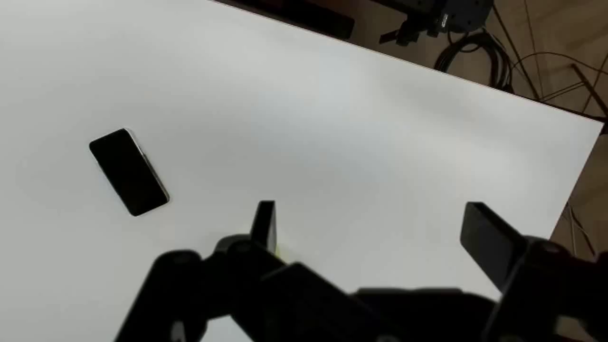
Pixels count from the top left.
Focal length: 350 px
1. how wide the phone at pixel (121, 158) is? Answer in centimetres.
7.6 centimeters.
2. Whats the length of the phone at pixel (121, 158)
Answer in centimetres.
14.6 centimeters.
